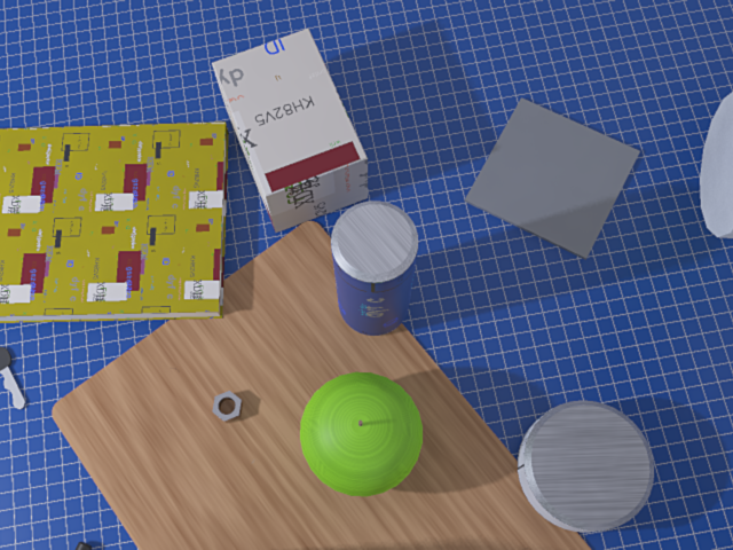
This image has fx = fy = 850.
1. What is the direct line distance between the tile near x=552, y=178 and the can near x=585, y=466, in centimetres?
Around 22.8 centimetres, point to point.
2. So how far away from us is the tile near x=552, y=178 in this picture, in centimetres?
It's about 67.1 centimetres away.
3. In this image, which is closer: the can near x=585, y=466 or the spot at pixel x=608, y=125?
The can near x=585, y=466 is the nearer one.
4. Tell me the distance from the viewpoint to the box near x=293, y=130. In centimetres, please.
Its depth is about 61.1 centimetres.
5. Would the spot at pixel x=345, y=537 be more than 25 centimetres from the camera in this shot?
Yes.
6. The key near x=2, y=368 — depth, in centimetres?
I'd estimate 62.3 centimetres.
